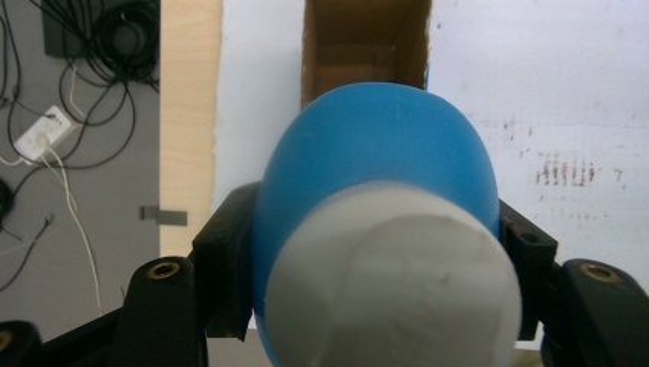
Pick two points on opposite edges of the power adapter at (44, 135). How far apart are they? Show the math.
Physical size ≈ 10.0 cm
Edge pixels: (33, 124), (54, 145)
Size in the image = √((54 - 33)² + (145 - 124)²) = 30 px
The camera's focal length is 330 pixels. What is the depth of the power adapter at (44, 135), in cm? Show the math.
Depth = focal length × physical size / size in the image = 330 × 10.0 / 30 = 110.0 cm
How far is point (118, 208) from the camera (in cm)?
113.8
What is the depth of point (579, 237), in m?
0.425
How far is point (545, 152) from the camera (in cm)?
41.9
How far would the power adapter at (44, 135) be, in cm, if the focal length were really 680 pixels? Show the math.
Depth = focal length × physical size / size in the image = 680 × 10.0 / 30 = 226.7 cm
